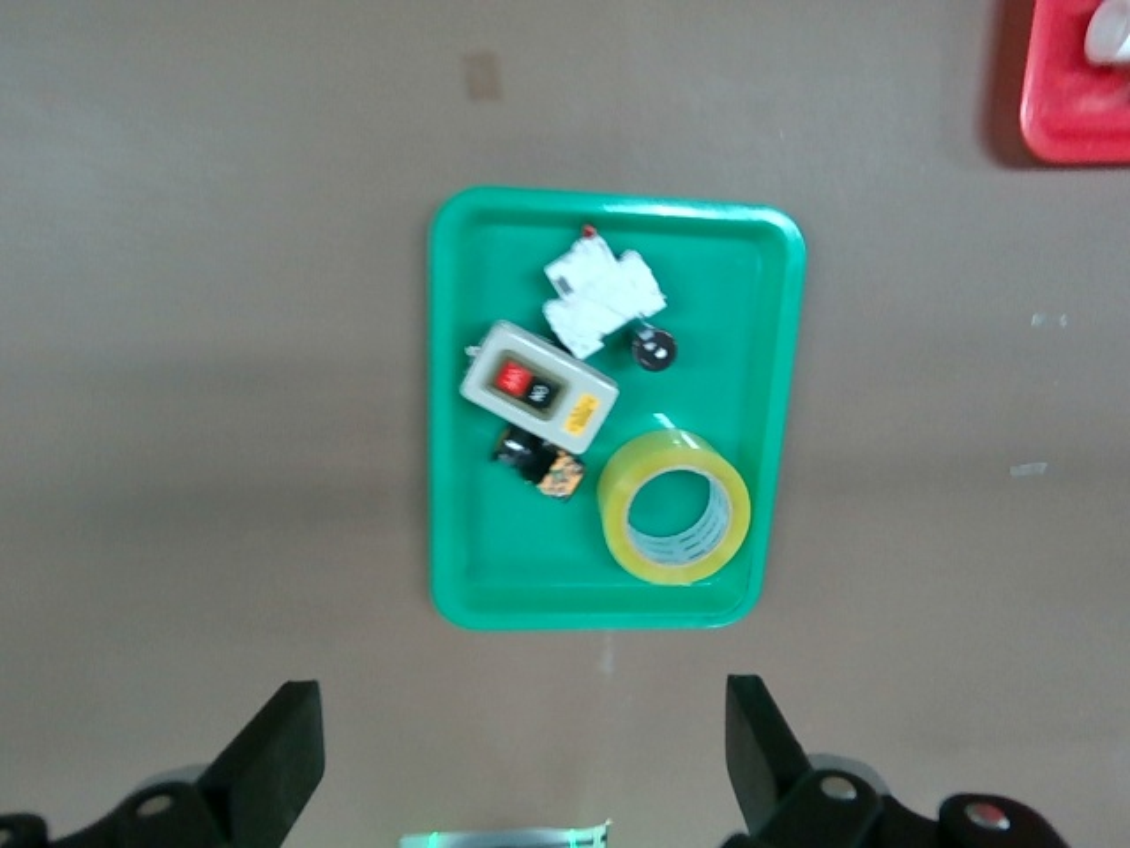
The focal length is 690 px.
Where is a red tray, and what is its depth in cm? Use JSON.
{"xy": [1077, 101], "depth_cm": 49.1}
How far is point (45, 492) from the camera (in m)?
0.51
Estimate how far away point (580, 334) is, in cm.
47.8
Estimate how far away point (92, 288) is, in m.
0.47
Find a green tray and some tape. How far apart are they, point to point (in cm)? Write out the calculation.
Green tray: at (523, 560), depth ≈ 55.8 cm
Tape: at (684, 557), depth ≈ 53.2 cm
Offset in the image plane ≈ 12.7 cm
Depth offset = 55.8 − 53.2 = 2.6 cm
Distance = √(offset in the image plane² + depth offset²) = √(12.7² + 2.6²) = 13.0 cm
